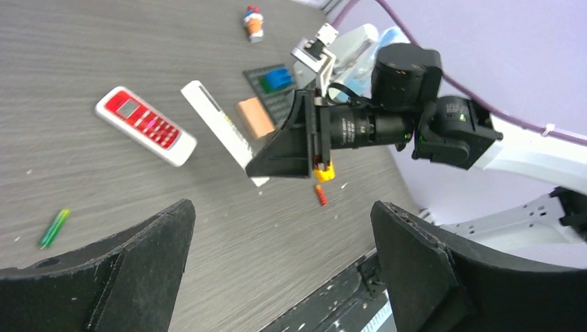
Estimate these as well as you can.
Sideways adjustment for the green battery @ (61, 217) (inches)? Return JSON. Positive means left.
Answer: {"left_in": 9.8}
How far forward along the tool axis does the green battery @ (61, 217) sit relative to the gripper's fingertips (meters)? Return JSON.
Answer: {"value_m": 0.085}
